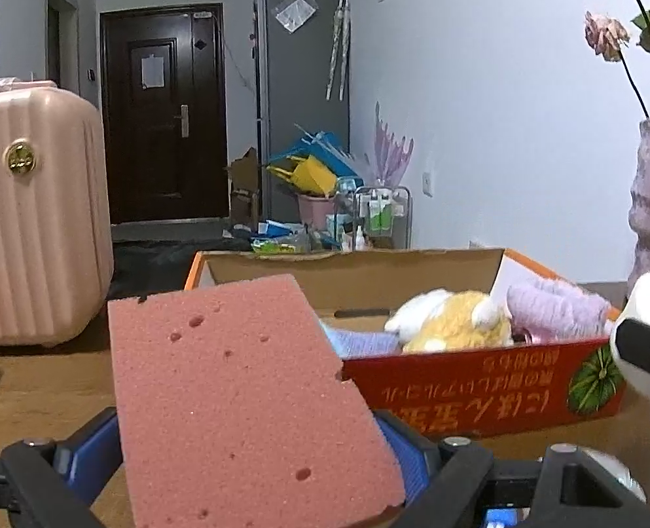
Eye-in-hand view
Tell me the distance from the camera to the point at (259, 299). Tell me briefly.
Its depth is about 0.5 ft.
the depth at the point at (249, 345)? Tell me briefly.
0.5 ft from the camera.
Range to the point at (527, 181)? Tell me briefly.
Around 4.0 ft.
Find the distance between the point at (347, 126) and the camera. Tell me briefly.
It's 9.9 ft away.
What is the depth value of the point at (397, 207)? Tell me briefly.
6.8 ft, roughly.
